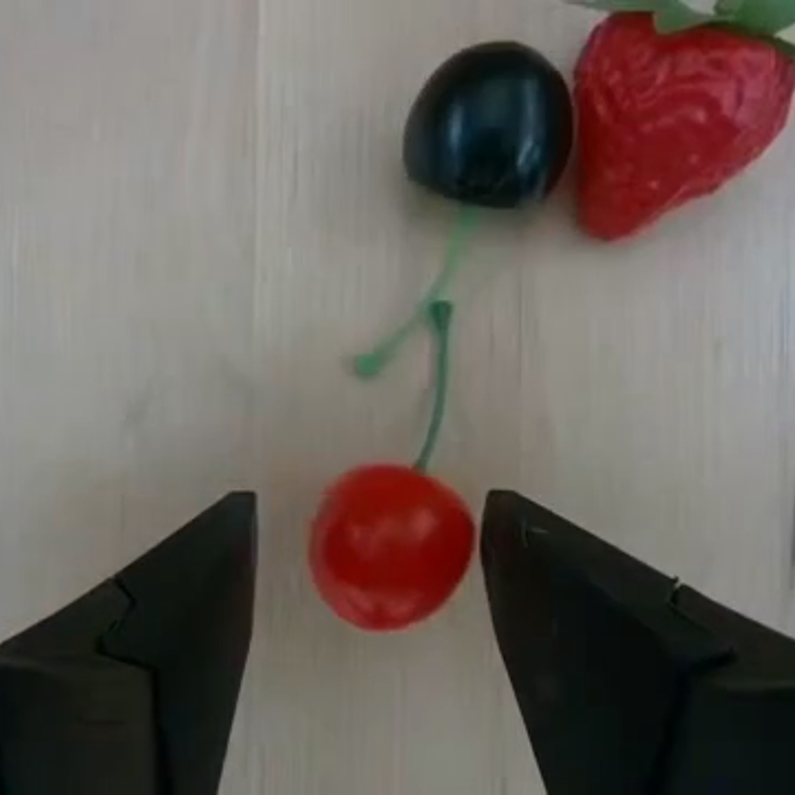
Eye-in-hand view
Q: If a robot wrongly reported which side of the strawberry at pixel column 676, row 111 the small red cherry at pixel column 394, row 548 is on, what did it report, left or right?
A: right
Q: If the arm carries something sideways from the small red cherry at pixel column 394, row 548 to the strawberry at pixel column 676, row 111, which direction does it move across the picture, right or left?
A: right
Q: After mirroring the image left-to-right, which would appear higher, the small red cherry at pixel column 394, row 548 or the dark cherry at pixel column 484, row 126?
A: the dark cherry
